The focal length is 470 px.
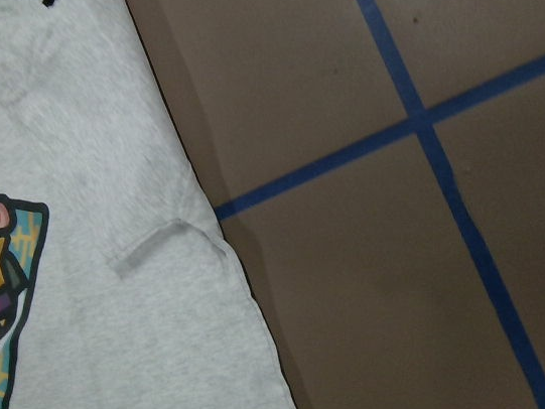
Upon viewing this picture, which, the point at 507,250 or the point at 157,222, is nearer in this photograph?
the point at 507,250

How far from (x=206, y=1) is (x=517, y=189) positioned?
0.781 feet

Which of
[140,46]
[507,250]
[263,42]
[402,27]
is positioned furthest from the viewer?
[140,46]

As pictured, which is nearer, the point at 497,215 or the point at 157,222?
the point at 497,215

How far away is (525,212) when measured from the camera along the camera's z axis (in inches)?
9.70

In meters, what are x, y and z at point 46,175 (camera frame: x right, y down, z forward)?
(-0.180, -0.023, 0.375)

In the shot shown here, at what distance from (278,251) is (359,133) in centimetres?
9.0

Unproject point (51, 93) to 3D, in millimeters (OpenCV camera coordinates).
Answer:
(-173, -87, 366)

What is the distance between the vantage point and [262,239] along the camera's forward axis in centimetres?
30.4

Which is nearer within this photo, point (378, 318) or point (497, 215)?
point (497, 215)

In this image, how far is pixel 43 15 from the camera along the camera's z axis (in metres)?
0.345

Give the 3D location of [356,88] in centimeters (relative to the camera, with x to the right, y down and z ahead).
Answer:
(5.1, -7.2, 28.4)

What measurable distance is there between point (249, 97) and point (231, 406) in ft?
0.671

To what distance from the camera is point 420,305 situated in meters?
0.266

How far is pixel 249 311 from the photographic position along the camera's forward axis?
305mm

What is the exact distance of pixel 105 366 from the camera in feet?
1.126

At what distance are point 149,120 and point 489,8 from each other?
0.725ft

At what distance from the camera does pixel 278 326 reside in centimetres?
29.8

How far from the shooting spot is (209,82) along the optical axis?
32.4 centimetres

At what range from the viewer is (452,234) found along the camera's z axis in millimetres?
260

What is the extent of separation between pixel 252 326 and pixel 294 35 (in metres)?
0.191

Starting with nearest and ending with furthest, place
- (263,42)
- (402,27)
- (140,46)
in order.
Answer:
(402,27) → (263,42) → (140,46)

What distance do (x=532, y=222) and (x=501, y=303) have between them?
1.84 inches
